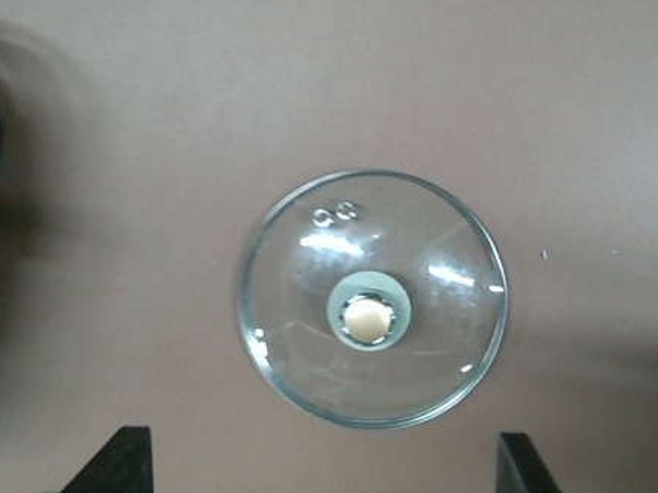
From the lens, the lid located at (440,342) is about 0.535 meters away.
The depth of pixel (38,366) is 0.580 meters.
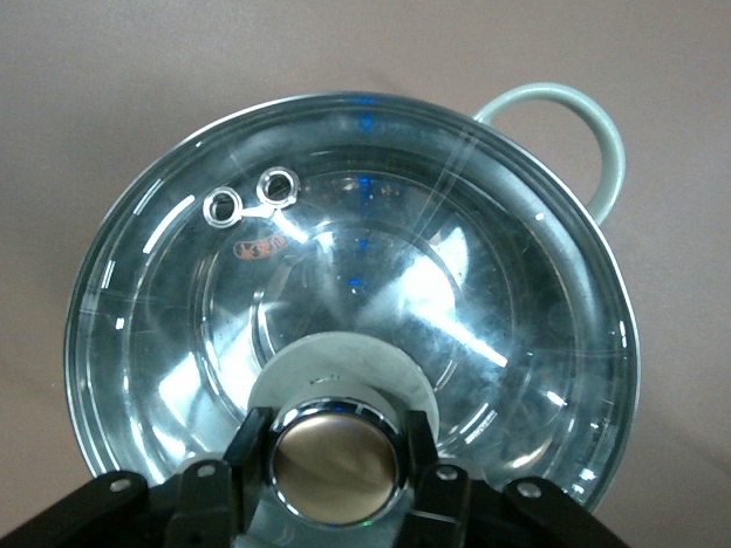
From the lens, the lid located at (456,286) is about 0.213 meters away.
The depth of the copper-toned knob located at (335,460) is 0.134 meters.
